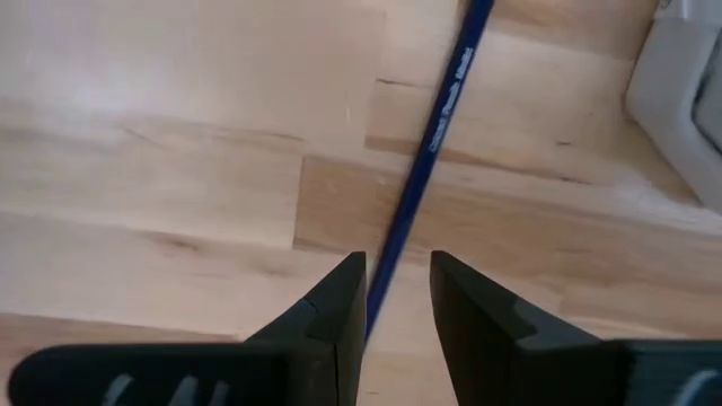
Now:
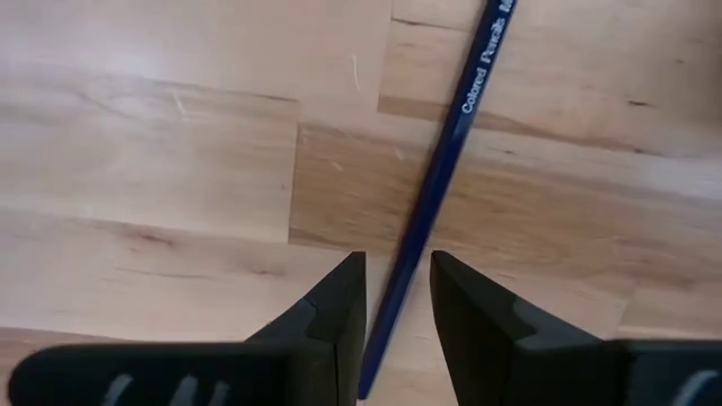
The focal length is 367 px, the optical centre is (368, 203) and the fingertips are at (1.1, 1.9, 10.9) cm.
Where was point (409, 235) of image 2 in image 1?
[389, 243]
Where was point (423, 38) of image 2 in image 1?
[398, 93]
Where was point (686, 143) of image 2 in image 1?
[600, 174]
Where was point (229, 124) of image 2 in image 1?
[248, 155]
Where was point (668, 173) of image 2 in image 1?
[588, 196]
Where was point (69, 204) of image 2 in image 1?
[112, 216]
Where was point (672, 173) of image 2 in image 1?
[591, 196]
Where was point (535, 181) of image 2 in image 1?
[486, 201]
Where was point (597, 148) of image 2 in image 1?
[533, 176]
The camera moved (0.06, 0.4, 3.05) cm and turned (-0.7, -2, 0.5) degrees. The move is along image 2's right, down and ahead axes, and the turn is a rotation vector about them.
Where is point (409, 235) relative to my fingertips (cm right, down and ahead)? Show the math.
Same point in image 1: (389, 243)
Lens distortion: small
With the camera's turn undone = (389, 243) rotated by (0.7, 2, -0.5) degrees = (402, 238)
Shift in x = 402 - 409 = -7 px, too small to triangulate
Depth ≈ 11.6 cm
Right of the camera = (x - centre x) × depth / focal length = (409 - 368) × 11.6 / 367 = 1.3 cm
Down from the camera = (y - centre y) × depth / focal length = (235 - 203) × 11.6 / 367 = 1.0 cm
From the fingertips = (right, down, depth) - fingertips = (1.3, 1.0, 11.6) - (1.1, 1.9, 10.9) = (0.2, -0.9, 0.7) cm
Would closing now pinch that exact spot? maybe
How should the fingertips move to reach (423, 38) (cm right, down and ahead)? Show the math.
Same point in image 1: (398, 93)
Lens distortion: small
With the camera's turn undone = (398, 93) rotated by (0.7, 2, -0.5) degrees = (410, 87)
Shift in y = 87 - 38 = 49 px
Pixels from centre = 87 - 203 = -116 px
Depth = (focal length × move down - pixels from centre × move ahead) / shift = (367 × 0.4 - (-116) × 3.05) / 49 = (146.8 - (-353.8)) / 49 = 500.6 / 49 = 10.2 cm
Right of the camera = (x - centre x) × depth / focal length = (423 - 368) × 10.2 / 367 = 1.5 cm
Down from the camera = (y - centre y) × depth / focal length = (38 - 203) × 10.2 / 367 = -4.6 cm
From the fingertips = (right, down, depth) - fingertips = (1.5, -4.6, 10.2) - (1.1, 1.9, 10.9) = (0.4, -6.5, -0.7) cm
Would closing now pinch that exact spot? no
